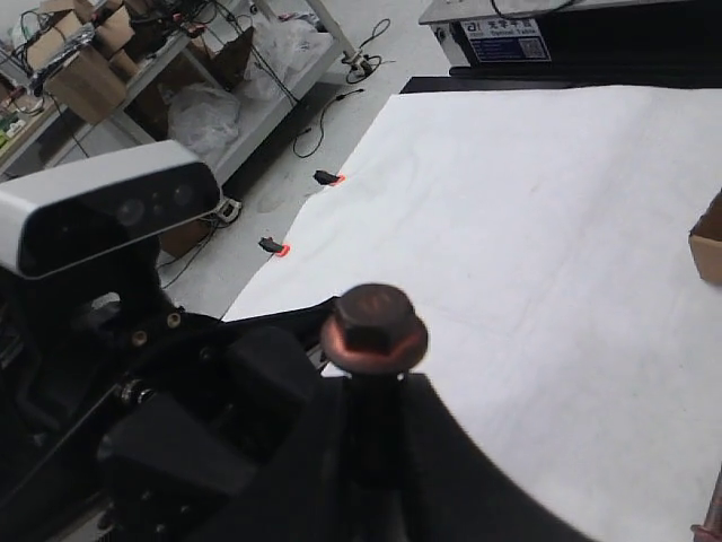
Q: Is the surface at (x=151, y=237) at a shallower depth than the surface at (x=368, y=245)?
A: Yes.
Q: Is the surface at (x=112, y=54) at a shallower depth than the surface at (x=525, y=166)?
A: No.
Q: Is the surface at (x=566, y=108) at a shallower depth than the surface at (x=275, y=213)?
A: Yes.
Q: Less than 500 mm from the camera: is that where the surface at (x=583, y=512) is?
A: Yes.
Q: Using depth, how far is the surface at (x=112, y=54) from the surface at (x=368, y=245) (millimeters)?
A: Approx. 1544 mm.
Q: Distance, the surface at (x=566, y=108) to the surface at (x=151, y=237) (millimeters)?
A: Approx. 470 mm.
